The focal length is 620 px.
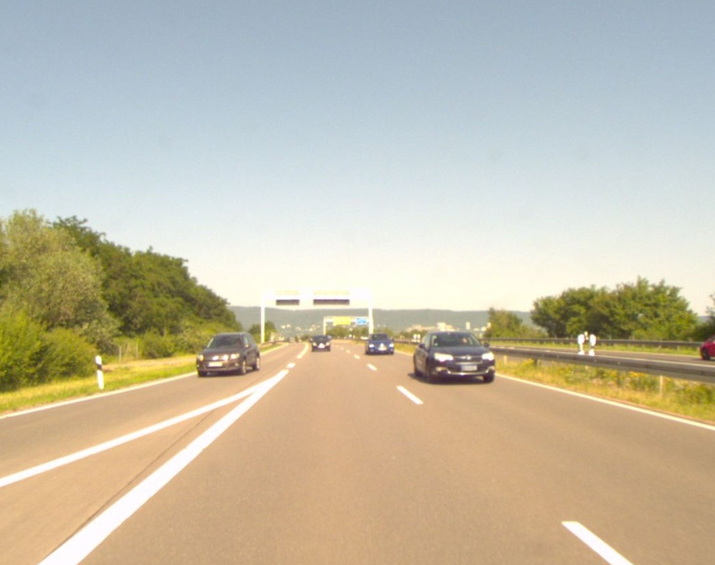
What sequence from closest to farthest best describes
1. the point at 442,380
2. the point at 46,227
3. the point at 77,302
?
1. the point at 442,380
2. the point at 77,302
3. the point at 46,227

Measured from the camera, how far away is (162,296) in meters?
65.3

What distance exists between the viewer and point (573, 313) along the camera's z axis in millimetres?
61706

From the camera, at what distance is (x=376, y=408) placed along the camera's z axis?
43.2ft

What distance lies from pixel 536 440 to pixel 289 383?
1135cm

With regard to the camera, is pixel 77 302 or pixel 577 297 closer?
pixel 77 302

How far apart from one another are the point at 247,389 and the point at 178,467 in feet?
34.9

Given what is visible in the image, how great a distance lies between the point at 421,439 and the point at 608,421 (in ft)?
11.6

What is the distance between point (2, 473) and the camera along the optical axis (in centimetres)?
765

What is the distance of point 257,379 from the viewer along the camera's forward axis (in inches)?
850

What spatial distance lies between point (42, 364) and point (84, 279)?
20543mm

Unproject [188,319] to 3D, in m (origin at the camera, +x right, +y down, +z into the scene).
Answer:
(-19.25, 4.30, 68.57)

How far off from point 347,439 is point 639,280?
50808 millimetres

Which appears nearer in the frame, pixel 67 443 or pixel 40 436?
pixel 67 443

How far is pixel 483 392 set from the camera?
1571 cm

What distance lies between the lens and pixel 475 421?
36.5 ft

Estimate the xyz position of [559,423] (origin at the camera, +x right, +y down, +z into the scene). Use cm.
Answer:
(347, 246, 1062)

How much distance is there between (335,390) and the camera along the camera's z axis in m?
17.0

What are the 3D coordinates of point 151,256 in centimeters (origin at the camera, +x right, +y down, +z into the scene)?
(-2522, -294, 7450)

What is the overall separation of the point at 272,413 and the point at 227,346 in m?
13.9

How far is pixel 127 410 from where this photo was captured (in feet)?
45.7

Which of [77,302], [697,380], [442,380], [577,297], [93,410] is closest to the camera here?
[697,380]
